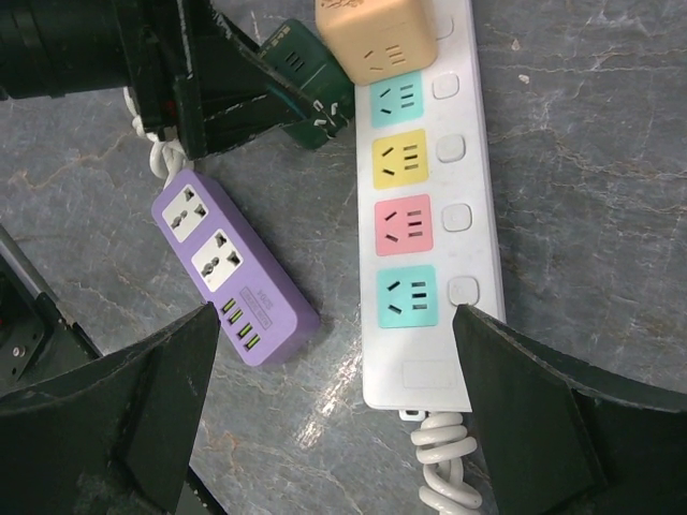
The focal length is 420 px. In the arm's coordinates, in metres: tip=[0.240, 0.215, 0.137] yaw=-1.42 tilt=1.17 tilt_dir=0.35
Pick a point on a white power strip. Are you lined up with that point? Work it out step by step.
White power strip: pixel (430, 262)
Where the gripper would land, going straight down: (407, 336)
Error right in the image ≈ 0.015 m
Error up in the image ≈ 0.040 m
Image right, in the arm's axes = (cos(yaw), sin(yaw)) = (cos(-1.42), sin(-1.42)) = (0.150, -0.989)
Image up, in the arm's axes = (-sin(yaw), cos(yaw)) = (0.989, 0.150)
Move = error right · image right + error up · image up = 0.015 · (0.150, -0.989) + 0.040 · (0.989, 0.150) = (0.042, -0.009) m
Target = tip + move = (0.240, 0.215) + (0.042, -0.009) = (0.282, 0.206) m
Length of the move = √(0.042² + (-0.009)²) = 0.043 m
Lined up (within 0.02 m)? 0.043 ≥ 0.02, so no
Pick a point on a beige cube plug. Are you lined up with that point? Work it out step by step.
Beige cube plug: pixel (380, 40)
Where the gripper would land, going straight down: (407, 336)
Error right in the image ≈ 0.004 m
Error up in the image ≈ 0.159 m
Image right, in the arm's axes = (cos(yaw), sin(yaw)) = (cos(-1.42), sin(-1.42)) = (0.150, -0.989)
Image up, in the arm's axes = (-sin(yaw), cos(yaw)) = (0.989, 0.150)
Move = error right · image right + error up · image up = 0.004 · (0.150, -0.989) + 0.159 · (0.989, 0.150) = (0.158, 0.020) m
Target = tip + move = (0.240, 0.215) + (0.158, 0.020) = (0.398, 0.235) m
Length of the move = √(0.158² + 0.020²) = 0.159 m
Lined up (within 0.02 m)? 0.159 ≥ 0.02, so no
